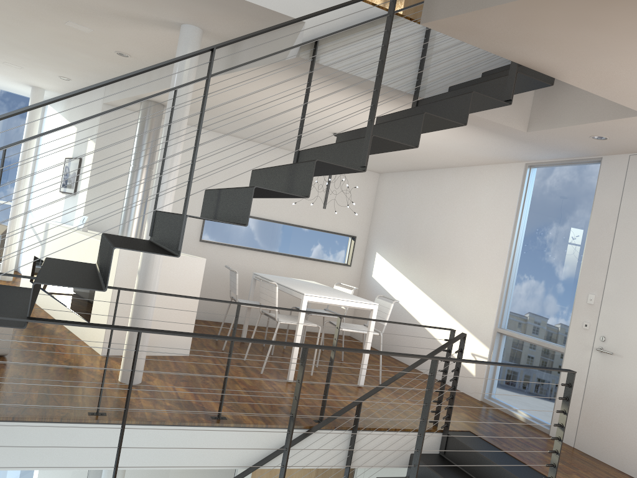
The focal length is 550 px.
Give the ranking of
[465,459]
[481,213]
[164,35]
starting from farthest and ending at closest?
1. [481,213]
2. [164,35]
3. [465,459]

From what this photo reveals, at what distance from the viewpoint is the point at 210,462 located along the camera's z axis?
3.24 metres

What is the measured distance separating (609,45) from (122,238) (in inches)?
93.1

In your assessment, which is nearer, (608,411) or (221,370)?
(608,411)

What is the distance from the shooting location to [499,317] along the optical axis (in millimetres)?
4983

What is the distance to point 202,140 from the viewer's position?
635 centimetres

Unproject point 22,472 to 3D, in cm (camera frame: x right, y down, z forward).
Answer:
(-195, 144, 363)

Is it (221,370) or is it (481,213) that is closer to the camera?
(221,370)

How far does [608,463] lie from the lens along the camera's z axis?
3802 mm

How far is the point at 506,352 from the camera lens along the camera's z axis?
494 centimetres

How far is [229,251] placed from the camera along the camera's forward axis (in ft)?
21.6

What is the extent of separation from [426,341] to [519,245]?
4.91 feet

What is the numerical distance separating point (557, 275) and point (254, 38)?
3012 millimetres

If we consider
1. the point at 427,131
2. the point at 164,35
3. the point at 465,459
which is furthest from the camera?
the point at 164,35

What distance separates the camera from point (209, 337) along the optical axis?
2.16 metres

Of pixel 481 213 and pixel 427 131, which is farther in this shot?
pixel 481 213

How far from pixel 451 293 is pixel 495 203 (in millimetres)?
1015

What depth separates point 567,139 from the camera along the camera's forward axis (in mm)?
3951

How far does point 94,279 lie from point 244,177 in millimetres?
4413

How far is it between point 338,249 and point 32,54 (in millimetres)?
4057

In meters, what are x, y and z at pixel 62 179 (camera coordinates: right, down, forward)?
(-3.05, -0.88, 6.58)

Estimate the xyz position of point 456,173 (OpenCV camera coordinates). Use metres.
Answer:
(1.46, -0.84, 5.84)

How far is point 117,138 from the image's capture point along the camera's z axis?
598 cm
